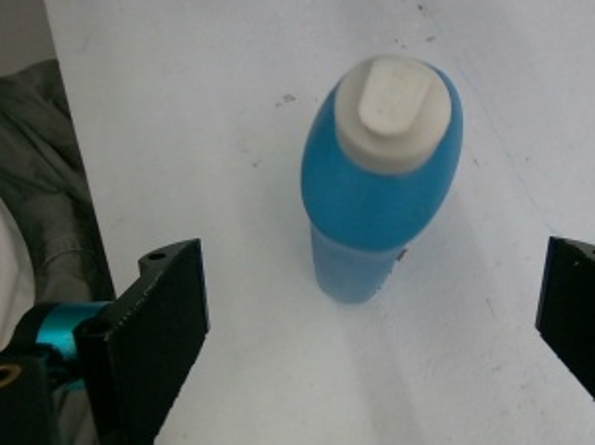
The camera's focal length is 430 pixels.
1. Not the length, the width: how wide is the white cap at x=393, y=95? No need to be exact.
0.03 meters
2. How far does the white cap at x=393, y=95 lie from the point of view of this shot?
1) 0.08 meters
2) 0.22 meters
3) 0.11 meters
4) 0.15 meters
3
3. How far does the bottle at x=387, y=132 lie from the point of view of this shot?
1) 0.11 meters
2) 0.06 meters
3) 0.18 meters
1
